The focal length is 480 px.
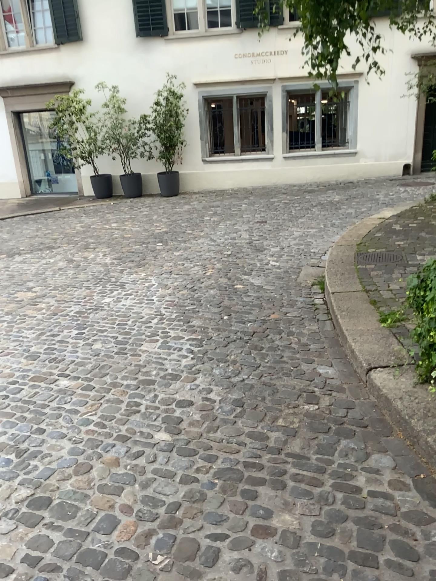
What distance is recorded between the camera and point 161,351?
348 centimetres

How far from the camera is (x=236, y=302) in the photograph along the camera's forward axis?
4.38m

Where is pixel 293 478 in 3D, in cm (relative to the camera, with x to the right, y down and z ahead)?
(33, 85, 209)

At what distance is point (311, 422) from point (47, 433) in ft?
4.61

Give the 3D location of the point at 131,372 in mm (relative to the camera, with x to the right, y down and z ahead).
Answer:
(-569, 588, 3211)

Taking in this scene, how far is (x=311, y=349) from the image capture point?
131 inches

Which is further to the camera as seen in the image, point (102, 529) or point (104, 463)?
point (104, 463)

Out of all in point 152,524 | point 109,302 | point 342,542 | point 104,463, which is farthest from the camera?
point 109,302

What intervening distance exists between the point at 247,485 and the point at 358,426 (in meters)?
0.69

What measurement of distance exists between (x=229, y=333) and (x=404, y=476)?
1.85 metres

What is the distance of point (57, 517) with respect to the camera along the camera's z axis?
6.57 ft

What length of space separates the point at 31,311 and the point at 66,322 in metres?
0.58

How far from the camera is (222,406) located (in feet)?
8.94

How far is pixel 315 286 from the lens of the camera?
185 inches

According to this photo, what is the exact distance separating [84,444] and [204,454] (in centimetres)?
64

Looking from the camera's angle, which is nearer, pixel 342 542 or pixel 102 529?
pixel 342 542

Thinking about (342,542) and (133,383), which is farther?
(133,383)

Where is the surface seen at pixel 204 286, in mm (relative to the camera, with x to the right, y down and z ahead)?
(-128, 19, 4879)

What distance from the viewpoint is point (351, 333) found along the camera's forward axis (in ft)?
10.8

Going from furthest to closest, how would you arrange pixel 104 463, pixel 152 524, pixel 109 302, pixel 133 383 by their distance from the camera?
1. pixel 109 302
2. pixel 133 383
3. pixel 104 463
4. pixel 152 524

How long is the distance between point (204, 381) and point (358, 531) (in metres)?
1.40

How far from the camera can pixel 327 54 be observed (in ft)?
7.60

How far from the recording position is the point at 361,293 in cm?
399
